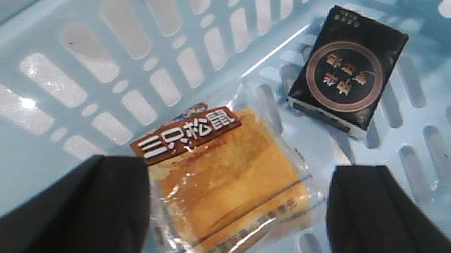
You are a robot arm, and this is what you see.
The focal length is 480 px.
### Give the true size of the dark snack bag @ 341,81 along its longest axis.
7.5 centimetres.

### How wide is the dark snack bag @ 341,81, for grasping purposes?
5.1 centimetres.

